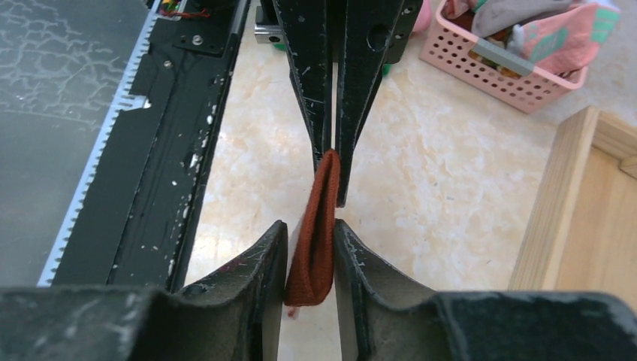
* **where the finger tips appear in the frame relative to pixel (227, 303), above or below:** Above.
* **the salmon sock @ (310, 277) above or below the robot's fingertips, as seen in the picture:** Below.
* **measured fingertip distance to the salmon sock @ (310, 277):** 2.3cm.
